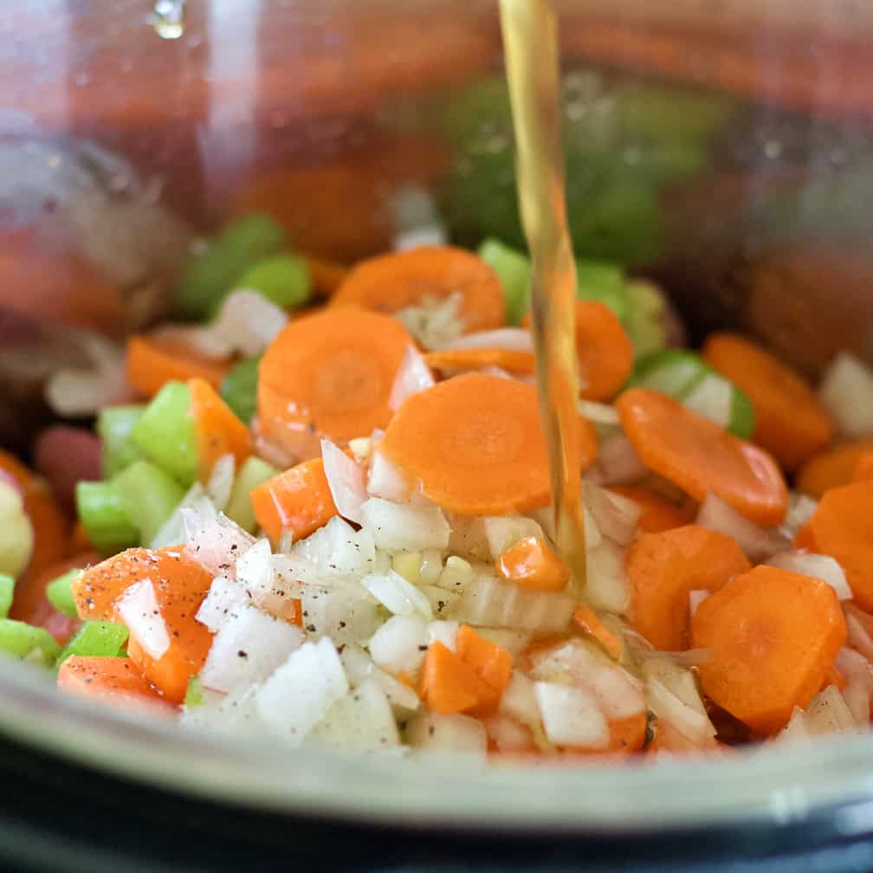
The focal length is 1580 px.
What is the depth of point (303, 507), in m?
0.24
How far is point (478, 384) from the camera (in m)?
0.25
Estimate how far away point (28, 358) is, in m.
0.30
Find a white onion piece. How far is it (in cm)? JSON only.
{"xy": [302, 690], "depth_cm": 20.8}
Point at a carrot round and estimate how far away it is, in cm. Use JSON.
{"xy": [477, 444], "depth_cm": 24.5}
